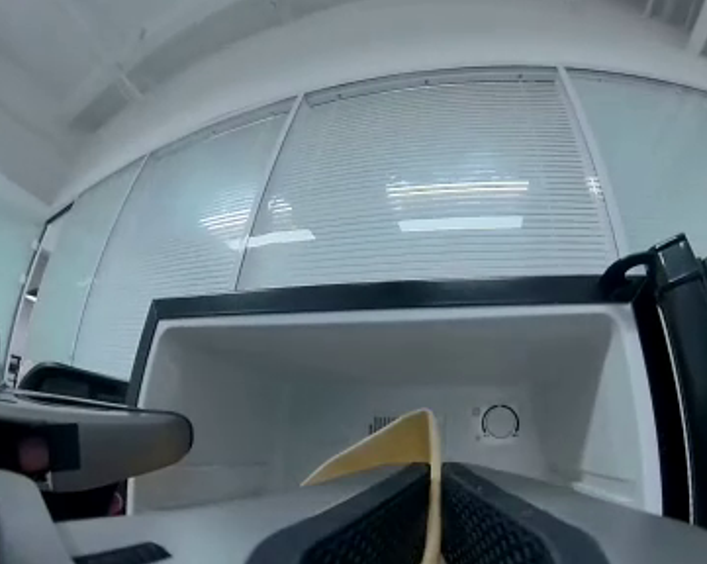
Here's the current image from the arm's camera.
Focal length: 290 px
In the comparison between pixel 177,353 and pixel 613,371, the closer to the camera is pixel 613,371.
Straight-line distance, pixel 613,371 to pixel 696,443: 3 in.
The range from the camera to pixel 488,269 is 27 in.
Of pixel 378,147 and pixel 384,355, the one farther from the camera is pixel 378,147.
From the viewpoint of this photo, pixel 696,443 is 3 in away.
